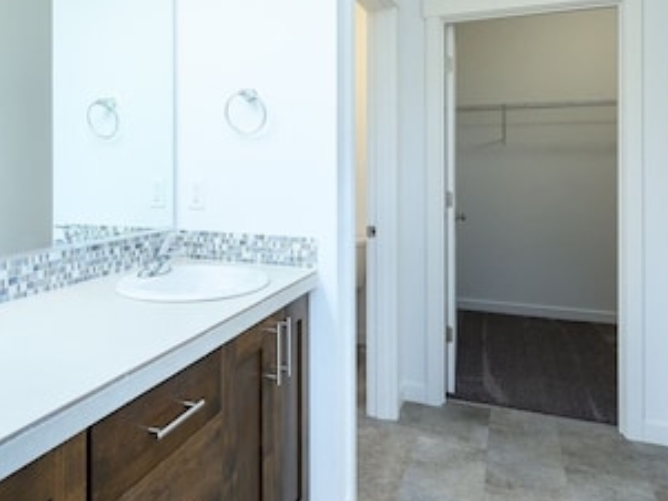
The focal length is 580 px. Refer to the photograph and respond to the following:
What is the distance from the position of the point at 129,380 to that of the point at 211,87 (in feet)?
4.14

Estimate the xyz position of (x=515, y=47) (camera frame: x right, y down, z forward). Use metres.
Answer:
(1.38, -1.61, 4.68)

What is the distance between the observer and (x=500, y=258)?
5.03 m

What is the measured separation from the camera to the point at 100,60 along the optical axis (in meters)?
1.76

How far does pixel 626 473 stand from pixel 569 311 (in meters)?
2.36

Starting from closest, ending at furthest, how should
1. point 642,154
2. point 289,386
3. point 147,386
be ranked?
1. point 147,386
2. point 289,386
3. point 642,154

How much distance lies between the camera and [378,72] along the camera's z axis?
2.86 meters

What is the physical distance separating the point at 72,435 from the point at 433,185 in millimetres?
2414

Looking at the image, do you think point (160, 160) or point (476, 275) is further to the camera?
point (476, 275)

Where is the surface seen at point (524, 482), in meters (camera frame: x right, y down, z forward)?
(0.70, 0.86, 2.54)

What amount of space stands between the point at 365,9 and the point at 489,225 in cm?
258

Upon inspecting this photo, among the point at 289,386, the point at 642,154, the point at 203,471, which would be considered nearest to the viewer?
the point at 203,471

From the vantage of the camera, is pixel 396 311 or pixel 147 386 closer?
pixel 147 386

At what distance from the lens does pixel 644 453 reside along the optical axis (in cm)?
288

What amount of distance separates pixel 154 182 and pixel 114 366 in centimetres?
110

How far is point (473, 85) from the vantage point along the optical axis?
483 centimetres

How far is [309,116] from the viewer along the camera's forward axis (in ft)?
6.20

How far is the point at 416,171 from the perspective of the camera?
3060mm

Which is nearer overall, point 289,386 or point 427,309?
point 289,386

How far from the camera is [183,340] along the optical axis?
1185mm

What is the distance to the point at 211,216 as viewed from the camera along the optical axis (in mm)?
2045

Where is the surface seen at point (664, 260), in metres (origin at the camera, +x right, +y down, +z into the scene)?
(1.42, 0.01, 2.89)

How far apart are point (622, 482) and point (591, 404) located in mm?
750
